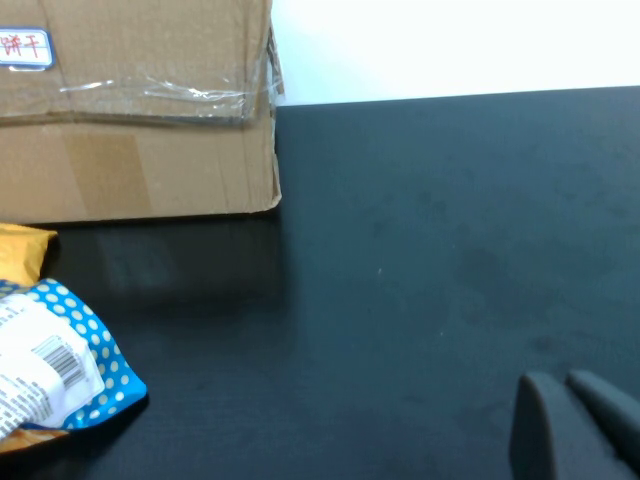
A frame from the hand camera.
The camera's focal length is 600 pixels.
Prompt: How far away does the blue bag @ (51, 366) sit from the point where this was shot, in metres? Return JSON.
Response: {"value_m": 0.345}

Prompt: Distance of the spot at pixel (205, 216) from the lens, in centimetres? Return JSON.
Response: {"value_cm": 51.8}

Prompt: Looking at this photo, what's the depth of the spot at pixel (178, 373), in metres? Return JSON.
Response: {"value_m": 0.391}

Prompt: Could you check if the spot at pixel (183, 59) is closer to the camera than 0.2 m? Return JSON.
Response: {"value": false}

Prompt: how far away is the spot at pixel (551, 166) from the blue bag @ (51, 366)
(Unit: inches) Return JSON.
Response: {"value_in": 18.0}

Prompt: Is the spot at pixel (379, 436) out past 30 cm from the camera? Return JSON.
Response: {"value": true}

